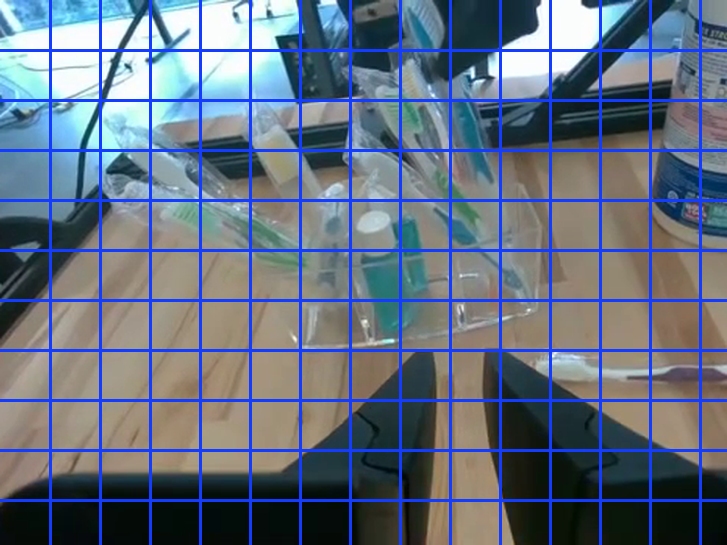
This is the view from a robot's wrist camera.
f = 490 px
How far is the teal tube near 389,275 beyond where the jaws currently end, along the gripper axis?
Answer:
8.3 in
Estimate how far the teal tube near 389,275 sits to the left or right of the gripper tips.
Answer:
left: 1.2 in
